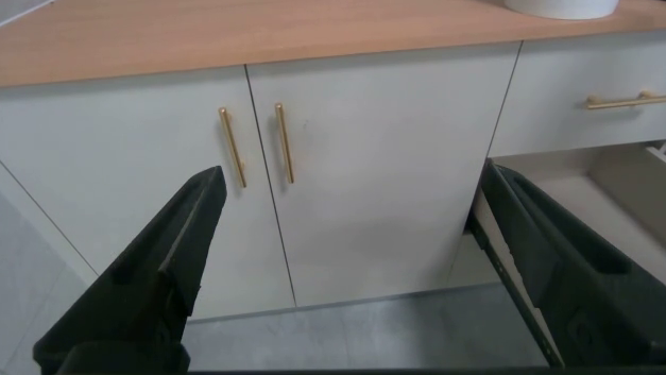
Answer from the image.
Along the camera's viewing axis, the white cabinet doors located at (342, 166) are 61.9 centimetres out.
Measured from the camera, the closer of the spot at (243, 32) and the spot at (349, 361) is the spot at (243, 32).
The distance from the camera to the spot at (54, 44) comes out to 50.8 centimetres.
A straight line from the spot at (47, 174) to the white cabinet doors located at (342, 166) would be 46.8 centimetres long.
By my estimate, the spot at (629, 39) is 53.7 centimetres from the camera.
